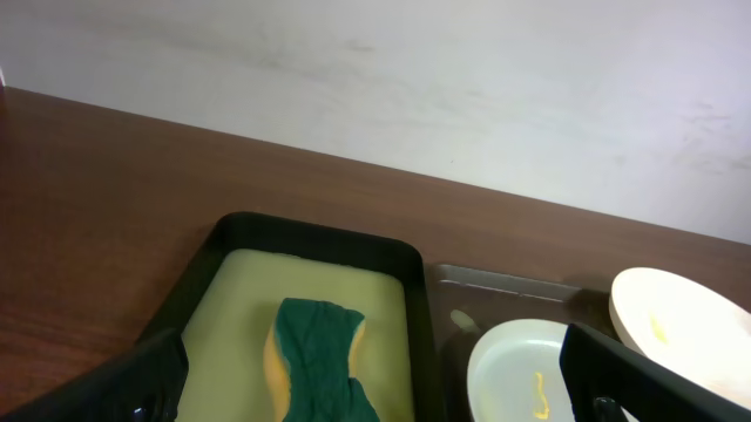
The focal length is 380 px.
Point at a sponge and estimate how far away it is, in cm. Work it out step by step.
Location: (317, 332)
Opposite edges: (264, 360), (354, 360)
Size in the image = 354 - 264 = 90 px
Real size: about 6.2 cm
Distance from the camera = focal length * real size / size in the image = 380 * 6.2 / 90 = 26.2 cm
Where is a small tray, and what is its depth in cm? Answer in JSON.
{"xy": [496, 298], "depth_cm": 39.7}
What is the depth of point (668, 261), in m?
0.568
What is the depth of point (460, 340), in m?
0.334
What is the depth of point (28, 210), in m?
0.360
